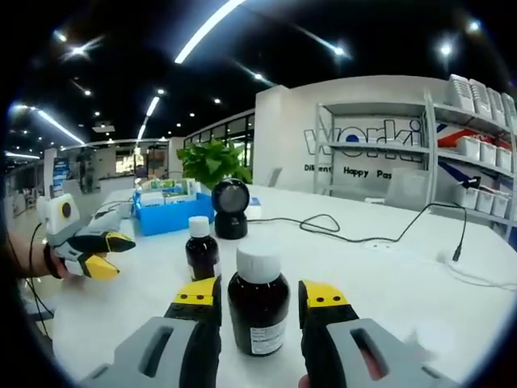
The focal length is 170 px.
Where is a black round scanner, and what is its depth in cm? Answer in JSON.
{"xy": [229, 209], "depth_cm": 38.0}
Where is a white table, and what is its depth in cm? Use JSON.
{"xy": [388, 283], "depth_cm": 19.8}
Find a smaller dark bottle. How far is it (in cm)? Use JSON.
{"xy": [201, 250], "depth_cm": 20.7}
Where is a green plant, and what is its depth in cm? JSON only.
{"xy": [212, 161], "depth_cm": 68.6}
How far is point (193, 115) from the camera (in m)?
4.57
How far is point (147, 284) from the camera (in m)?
0.19
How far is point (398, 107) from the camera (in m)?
1.42
